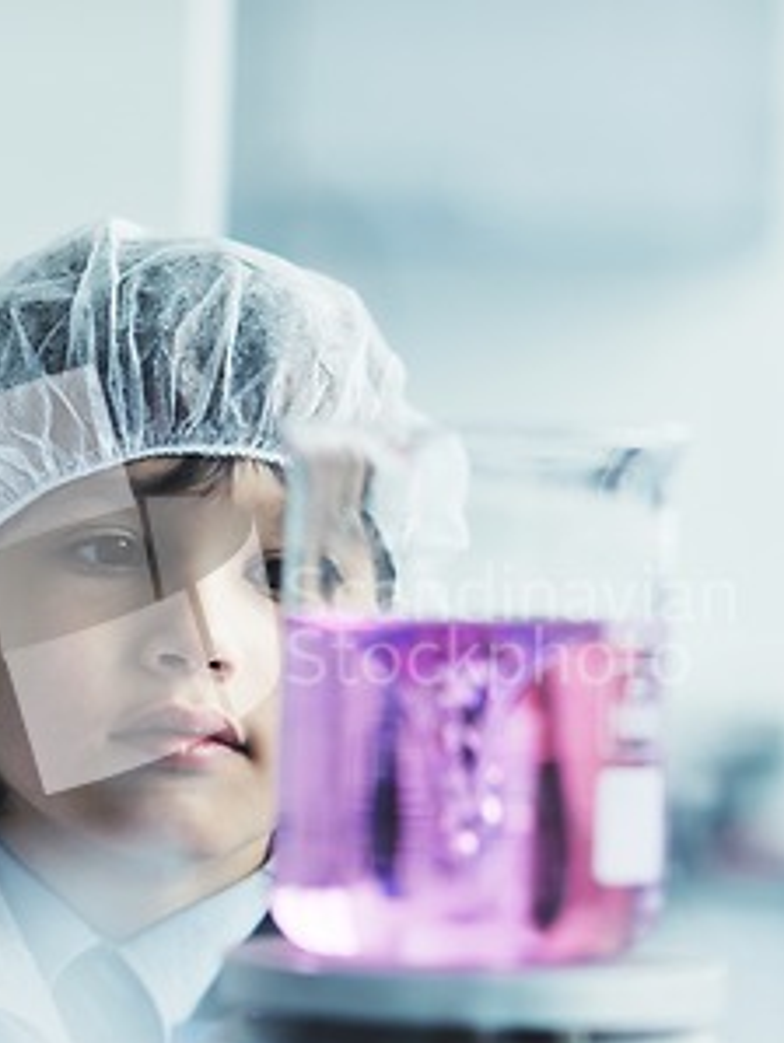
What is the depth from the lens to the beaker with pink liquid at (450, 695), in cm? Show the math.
Edges: (473, 429), (473, 965)
True size parallel to the image plane ≈ 19.6 cm
Size in pixels = 965 - 429 = 536 px
Focal length ≈ 2270 px
Depth = focal length × true size / size in pixels = 2270 × 19.6 / 536 = 83.0 cm
